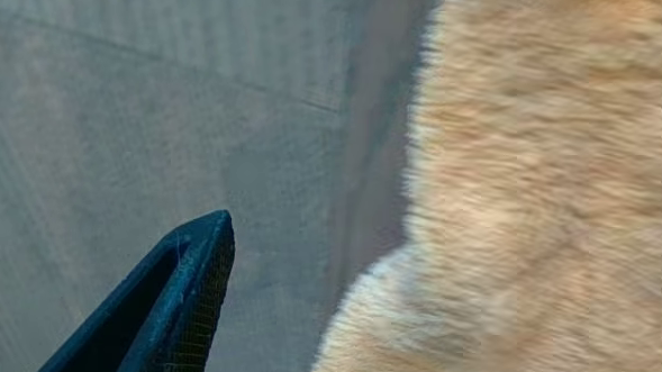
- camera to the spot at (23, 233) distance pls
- About 0.249 m
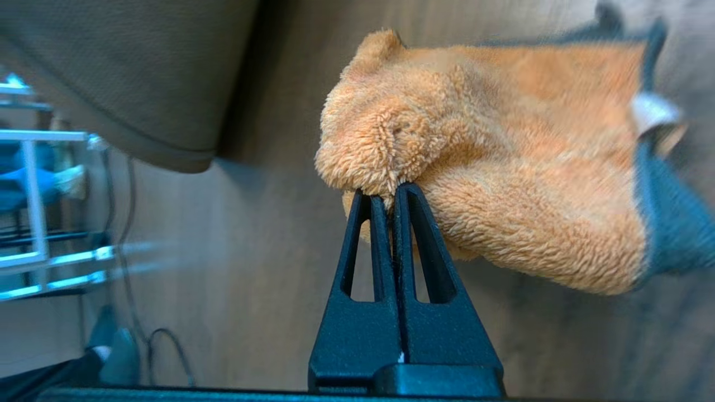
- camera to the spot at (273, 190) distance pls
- About 0.387 m
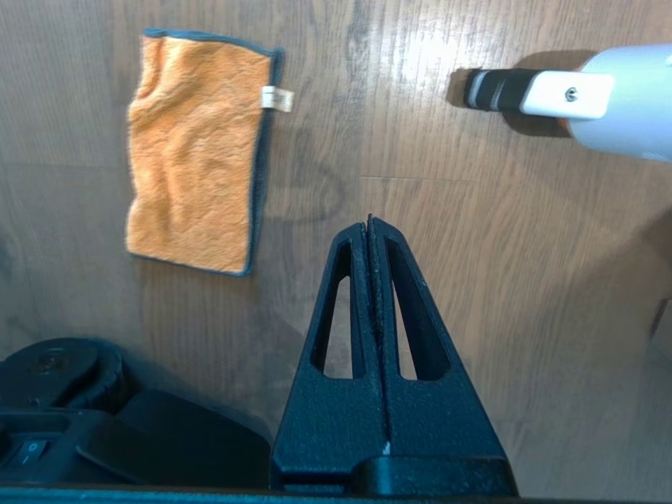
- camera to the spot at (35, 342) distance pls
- About 0.557 m
